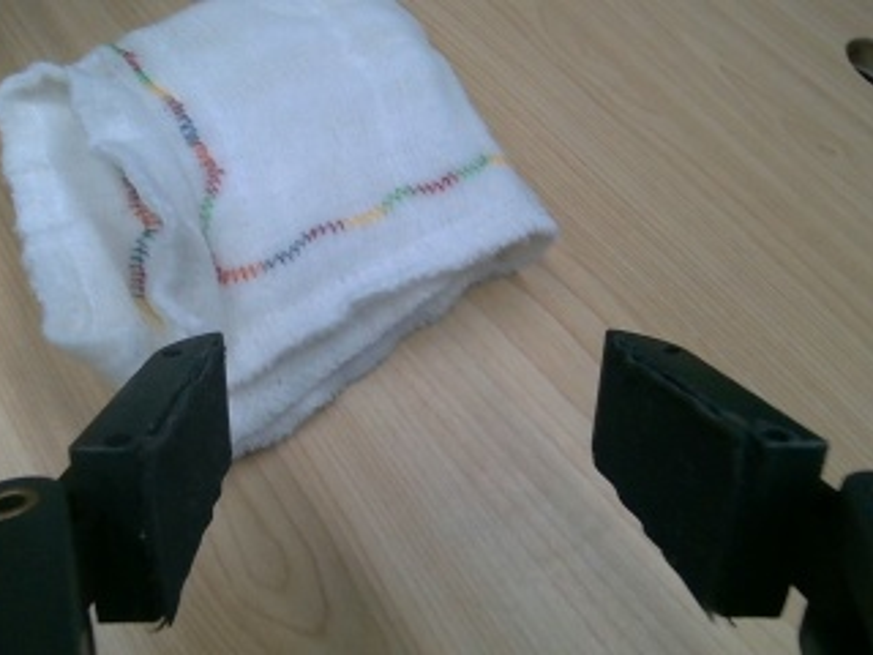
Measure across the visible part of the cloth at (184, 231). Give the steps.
Actual span ~ 14.4 cm
Edges: (45, 325), (441, 58)
Span in the image = sqrt((441 - 45)**2 + (325 - 58)**2) = 478 px
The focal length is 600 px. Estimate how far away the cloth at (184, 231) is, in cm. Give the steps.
Distance = focal length * actual span / span in the image = 600 * 14.4 / 478 = 18.1 cm
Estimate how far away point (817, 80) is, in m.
0.298
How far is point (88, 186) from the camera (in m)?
0.165
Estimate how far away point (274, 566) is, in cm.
14.7
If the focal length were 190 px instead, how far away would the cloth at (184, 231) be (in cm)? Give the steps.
Distance = focal length * actual span / span in the image = 190 * 14.4 / 478 = 5.7 cm
